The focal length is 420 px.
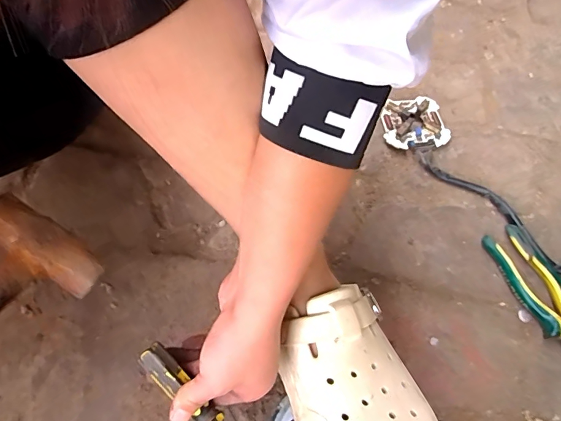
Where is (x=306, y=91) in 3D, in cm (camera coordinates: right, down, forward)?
(1.4, -6.4, 22.5)

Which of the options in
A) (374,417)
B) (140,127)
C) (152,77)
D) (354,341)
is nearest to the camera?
(152,77)

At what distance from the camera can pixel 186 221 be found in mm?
518

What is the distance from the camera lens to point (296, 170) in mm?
240

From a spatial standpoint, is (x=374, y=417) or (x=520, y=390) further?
(x=520, y=390)

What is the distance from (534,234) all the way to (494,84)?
0.239m

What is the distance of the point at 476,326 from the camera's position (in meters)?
0.452

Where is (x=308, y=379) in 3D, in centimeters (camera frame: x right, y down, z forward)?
(2.2, 13.0, 32.1)

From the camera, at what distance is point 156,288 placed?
47.7 centimetres

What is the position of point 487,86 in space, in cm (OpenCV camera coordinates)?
(30.2, -18.1, 60.2)

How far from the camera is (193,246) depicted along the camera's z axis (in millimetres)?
503

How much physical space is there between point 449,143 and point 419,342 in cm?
26.4

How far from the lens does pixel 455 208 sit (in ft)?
1.684

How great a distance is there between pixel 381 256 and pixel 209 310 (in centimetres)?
20.5

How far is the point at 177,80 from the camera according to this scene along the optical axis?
8.71 inches

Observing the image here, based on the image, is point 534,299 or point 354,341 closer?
point 354,341

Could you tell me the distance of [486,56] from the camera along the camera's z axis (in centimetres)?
63.6

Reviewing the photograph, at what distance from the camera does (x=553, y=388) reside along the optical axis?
421 mm

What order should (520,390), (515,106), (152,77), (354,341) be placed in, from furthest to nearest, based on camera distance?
(515,106), (520,390), (354,341), (152,77)

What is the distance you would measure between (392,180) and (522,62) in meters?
0.311

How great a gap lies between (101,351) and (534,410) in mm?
447

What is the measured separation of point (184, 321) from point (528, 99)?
55.4 cm
